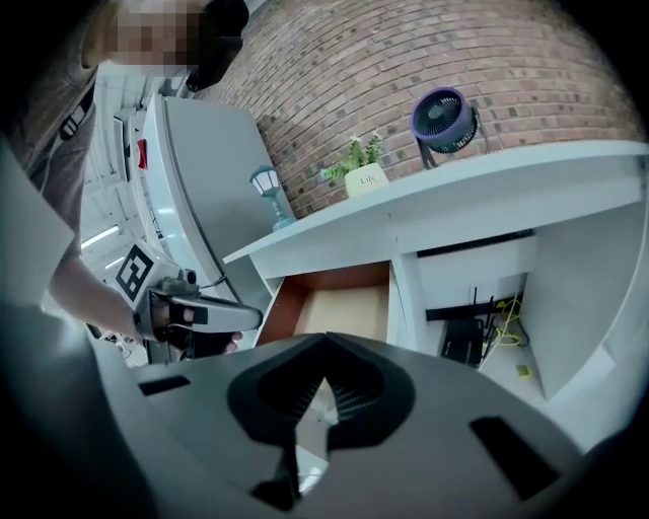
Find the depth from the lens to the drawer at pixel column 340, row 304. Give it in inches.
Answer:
Its depth is about 14.6 inches.
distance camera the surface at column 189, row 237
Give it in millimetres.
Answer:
It's roughly 378 millimetres from the lens.
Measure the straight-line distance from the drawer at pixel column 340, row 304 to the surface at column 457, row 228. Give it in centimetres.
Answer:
My estimate is 29.5 centimetres.
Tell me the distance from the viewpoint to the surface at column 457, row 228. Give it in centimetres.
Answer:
Estimated at 14.5 centimetres.
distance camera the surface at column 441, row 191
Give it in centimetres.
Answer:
The surface at column 441, row 191 sits about 13.8 centimetres away.
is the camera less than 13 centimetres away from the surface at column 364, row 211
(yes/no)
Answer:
No.
